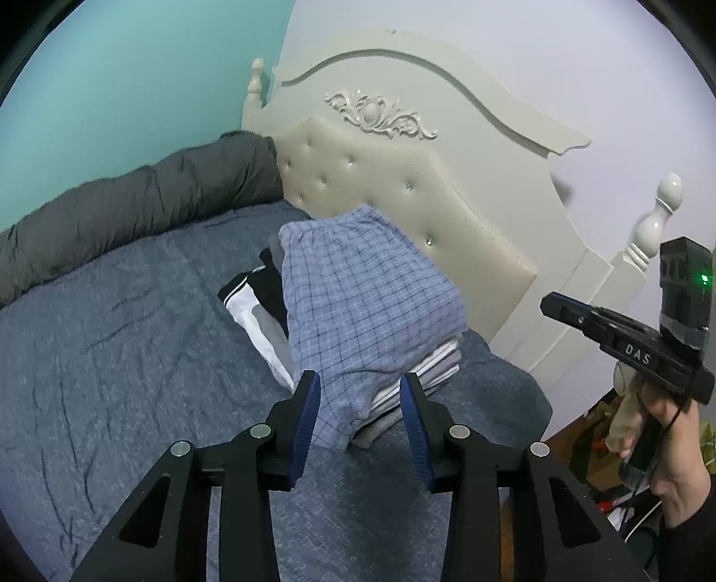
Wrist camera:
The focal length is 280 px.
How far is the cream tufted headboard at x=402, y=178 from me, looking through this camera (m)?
0.581 meters.

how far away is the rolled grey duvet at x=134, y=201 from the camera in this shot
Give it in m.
0.584 meters.

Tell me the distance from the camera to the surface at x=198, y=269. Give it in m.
0.620 meters.

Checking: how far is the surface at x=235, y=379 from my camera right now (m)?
0.443 meters.

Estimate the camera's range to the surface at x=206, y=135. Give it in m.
0.854 meters.

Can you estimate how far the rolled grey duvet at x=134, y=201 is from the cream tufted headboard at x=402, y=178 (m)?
0.778 meters.

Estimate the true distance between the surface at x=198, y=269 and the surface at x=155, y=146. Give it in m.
0.645 meters.

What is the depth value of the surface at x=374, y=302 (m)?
0.292 meters.

